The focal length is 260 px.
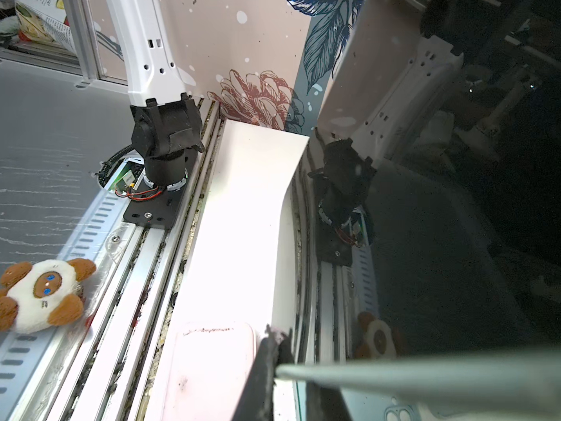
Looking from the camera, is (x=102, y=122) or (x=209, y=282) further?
(x=102, y=122)

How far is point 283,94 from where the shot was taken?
69.1 centimetres

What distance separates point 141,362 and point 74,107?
508mm

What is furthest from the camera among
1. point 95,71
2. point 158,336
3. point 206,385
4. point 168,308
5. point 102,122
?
point 95,71

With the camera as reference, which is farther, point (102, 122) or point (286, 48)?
point (286, 48)

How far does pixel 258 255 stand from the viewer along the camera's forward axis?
42.2cm

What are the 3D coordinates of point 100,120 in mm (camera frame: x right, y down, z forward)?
(-364, -172, 545)

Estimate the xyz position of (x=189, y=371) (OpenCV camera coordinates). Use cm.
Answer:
(-9.3, 15.4, 28.2)

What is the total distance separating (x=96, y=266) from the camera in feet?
1.118

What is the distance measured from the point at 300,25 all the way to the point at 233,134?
0.907 ft

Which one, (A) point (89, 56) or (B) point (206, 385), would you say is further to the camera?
(A) point (89, 56)

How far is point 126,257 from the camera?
376 millimetres

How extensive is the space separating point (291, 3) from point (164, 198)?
0.471 metres

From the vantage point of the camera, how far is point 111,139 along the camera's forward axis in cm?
51.9

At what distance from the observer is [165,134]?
1.213ft

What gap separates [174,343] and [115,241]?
0.178m

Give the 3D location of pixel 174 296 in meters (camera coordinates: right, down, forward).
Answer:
(-0.142, 0.108, 0.369)

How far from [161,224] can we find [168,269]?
6.8 centimetres

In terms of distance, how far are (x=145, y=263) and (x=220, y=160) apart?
9.77 inches

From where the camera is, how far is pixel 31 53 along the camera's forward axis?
652mm

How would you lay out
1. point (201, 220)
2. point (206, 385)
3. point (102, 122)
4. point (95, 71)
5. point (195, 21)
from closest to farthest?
point (206, 385) < point (201, 220) < point (102, 122) < point (195, 21) < point (95, 71)

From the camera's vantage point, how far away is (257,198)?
504 millimetres

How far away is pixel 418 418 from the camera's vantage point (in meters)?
0.320
